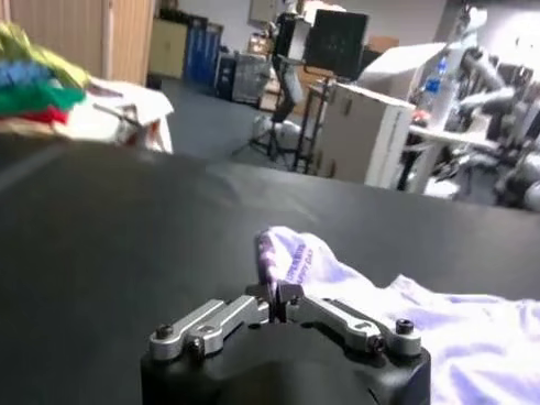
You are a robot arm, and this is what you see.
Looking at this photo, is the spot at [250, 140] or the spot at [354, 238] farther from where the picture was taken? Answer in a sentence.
The spot at [250, 140] is deeper.
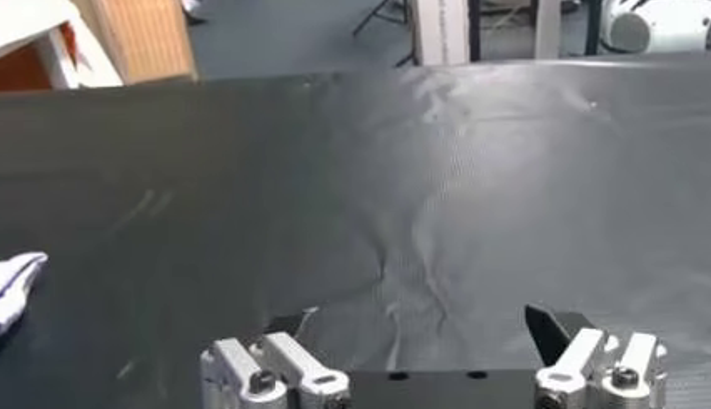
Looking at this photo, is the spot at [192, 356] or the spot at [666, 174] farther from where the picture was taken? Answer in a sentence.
The spot at [666, 174] is deeper.
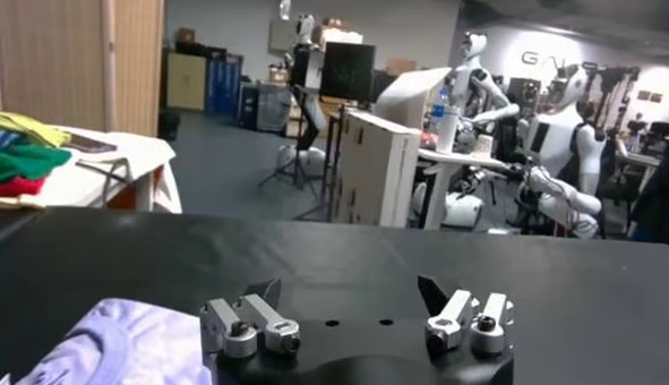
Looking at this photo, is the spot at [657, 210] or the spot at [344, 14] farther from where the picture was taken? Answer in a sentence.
The spot at [344, 14] is deeper.
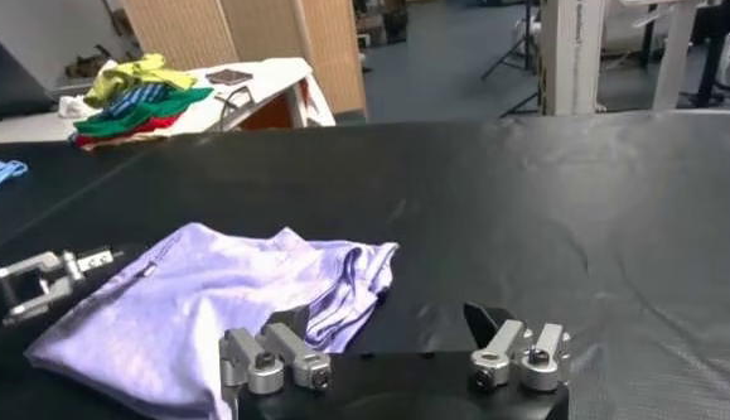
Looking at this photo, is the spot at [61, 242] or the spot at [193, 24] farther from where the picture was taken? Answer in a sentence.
The spot at [193, 24] is deeper.
